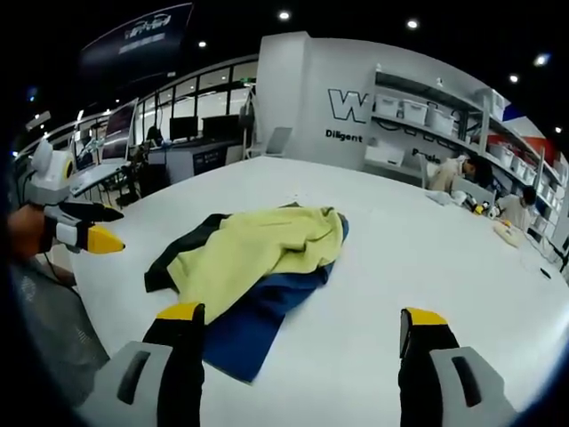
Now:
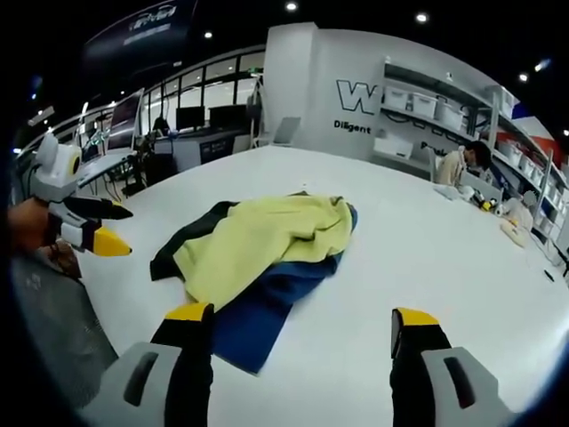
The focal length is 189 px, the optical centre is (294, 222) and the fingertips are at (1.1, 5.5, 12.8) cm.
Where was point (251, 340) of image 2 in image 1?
[244, 351]
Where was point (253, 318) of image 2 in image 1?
[246, 329]
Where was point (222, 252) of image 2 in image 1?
[215, 264]
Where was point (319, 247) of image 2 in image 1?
[310, 258]
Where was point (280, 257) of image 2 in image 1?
[271, 269]
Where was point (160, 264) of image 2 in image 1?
[154, 276]
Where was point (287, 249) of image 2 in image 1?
[278, 261]
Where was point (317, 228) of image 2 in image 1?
[308, 239]
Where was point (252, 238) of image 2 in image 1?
[243, 250]
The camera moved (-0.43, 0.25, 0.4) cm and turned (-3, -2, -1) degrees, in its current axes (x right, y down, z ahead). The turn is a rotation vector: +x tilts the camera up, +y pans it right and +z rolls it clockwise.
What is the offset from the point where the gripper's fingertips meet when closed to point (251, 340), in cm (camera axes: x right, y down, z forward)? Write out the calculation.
Match in image 1: (244, 351)
Lens distortion: too large to triangulate
Depth by eye ~ 17.0 cm
Right of the camera ~ -4.7 cm
Down from the camera ~ 12.7 cm
From the fingertips = (right, down, depth) - fingertips = (-4.7, 12.7, 17.0) - (1.1, 5.5, 12.8) = (-5.8, 7.2, 4.2) cm
Between the fingers? no
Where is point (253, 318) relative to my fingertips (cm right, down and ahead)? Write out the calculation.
Match in image 1: (246, 329)
Lens distortion: too large to triangulate
Depth by eye ~ 19.4 cm
Right of the camera ~ -4.8 cm
Down from the camera ~ 11.2 cm
From the fingertips = (right, down, depth) - fingertips = (-4.8, 11.2, 19.4) - (1.1, 5.5, 12.8) = (-5.9, 5.7, 6.6) cm
Between the fingers? no
